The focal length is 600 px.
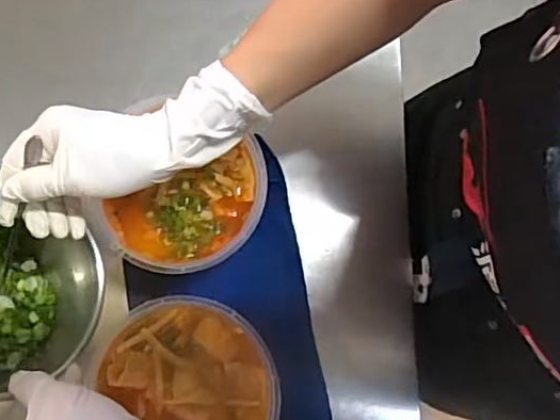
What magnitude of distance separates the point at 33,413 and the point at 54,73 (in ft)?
1.194

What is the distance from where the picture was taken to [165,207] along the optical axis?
1.629 feet

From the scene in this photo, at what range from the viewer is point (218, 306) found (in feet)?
1.561

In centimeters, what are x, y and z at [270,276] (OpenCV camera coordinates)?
(-1.3, 6.2, 58.2)

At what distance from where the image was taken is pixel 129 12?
0.604 m

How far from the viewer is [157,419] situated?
46.3 centimetres

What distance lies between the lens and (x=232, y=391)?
0.474 m

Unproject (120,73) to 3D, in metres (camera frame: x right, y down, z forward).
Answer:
(-0.168, -0.142, 0.602)

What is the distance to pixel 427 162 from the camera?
0.654 metres

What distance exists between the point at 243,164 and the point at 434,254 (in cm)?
17.6

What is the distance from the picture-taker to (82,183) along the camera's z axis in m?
0.368

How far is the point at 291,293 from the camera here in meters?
0.581

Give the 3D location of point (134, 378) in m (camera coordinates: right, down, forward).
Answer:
(-0.114, 0.129, 0.464)

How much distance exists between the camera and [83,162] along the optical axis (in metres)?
0.363
